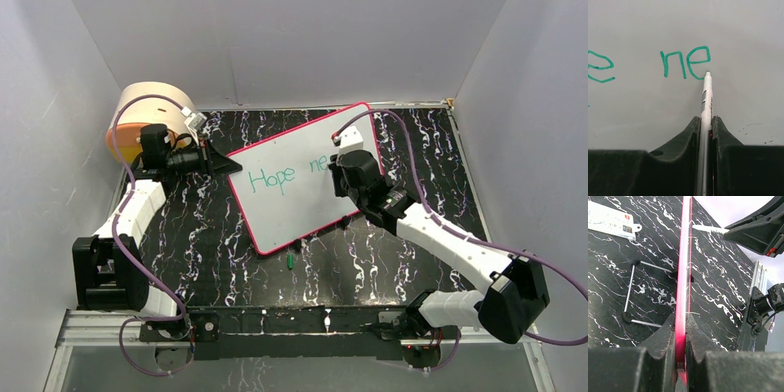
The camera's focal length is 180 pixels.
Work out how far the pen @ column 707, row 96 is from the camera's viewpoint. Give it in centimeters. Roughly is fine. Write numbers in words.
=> sixteen centimetres
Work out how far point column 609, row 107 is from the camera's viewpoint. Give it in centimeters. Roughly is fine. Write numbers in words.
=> twenty-three centimetres
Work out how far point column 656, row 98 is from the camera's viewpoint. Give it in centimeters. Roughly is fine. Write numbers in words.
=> twenty-two centimetres
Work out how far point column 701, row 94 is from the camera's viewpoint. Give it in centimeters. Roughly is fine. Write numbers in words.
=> twenty-two centimetres
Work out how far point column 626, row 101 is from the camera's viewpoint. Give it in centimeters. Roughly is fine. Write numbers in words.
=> twenty-two centimetres
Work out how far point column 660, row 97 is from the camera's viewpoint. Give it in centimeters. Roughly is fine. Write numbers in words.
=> twenty-two centimetres
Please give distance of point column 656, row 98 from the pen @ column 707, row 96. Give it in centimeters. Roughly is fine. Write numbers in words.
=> eight centimetres
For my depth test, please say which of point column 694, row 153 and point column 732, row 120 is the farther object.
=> point column 732, row 120
